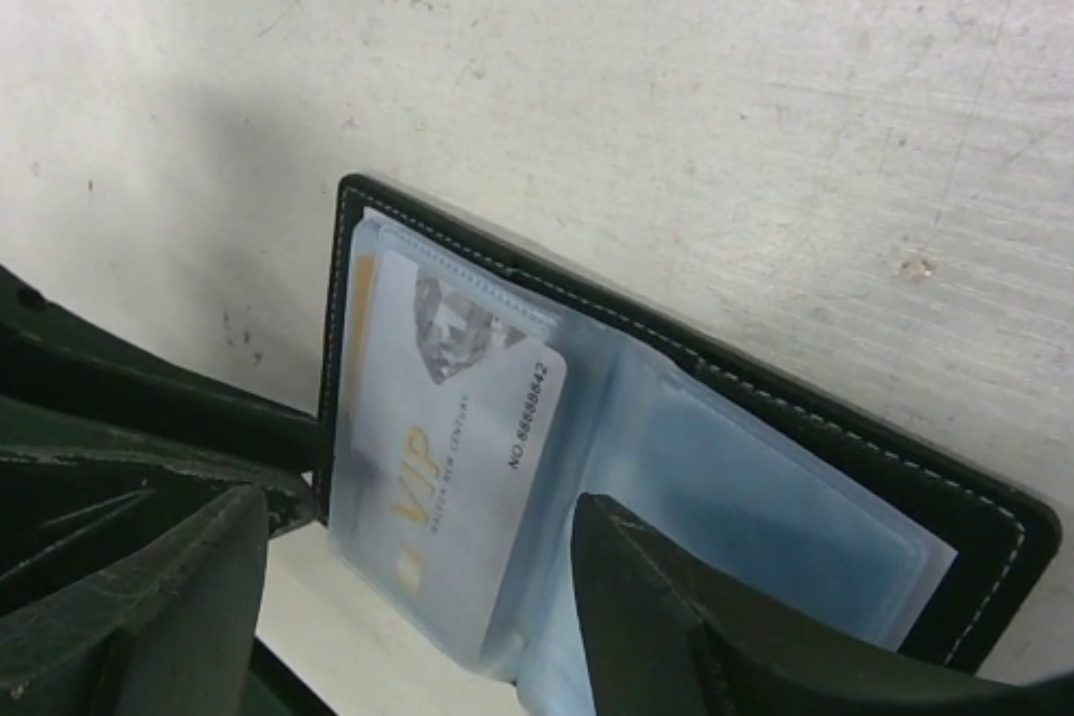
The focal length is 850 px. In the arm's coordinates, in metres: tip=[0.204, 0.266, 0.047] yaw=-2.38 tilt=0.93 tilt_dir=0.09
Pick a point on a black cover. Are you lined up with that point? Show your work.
Black cover: at (1006, 534)
Spot straight below the gripper: (533, 458)
Offset right in the image ≈ 0.079 m
Offset up in the image ≈ 0.010 m, ignoring height (the point only appears below the landing spot because of the viewpoint)
Image right, in the arm's axes = (cos(yaw), sin(yaw)) = (cos(-2.38), sin(-2.38)) = (-0.724, -0.690)
Image up, in the arm's axes = (-sin(yaw), cos(yaw)) = (0.690, -0.724)
Move = offset right · image right + offset up · image up = 0.079 · (-0.724, -0.690) + 0.010 · (0.690, -0.724) = (-0.050, -0.062) m
Target = tip + move = (0.204, 0.266) + (-0.050, -0.062) = (0.154, 0.204) m
Length of the move = √((-0.050)² + (-0.062)²) = 0.080 m
Lined up (within 0.02 m)? 0.080 ≥ 0.02, so no
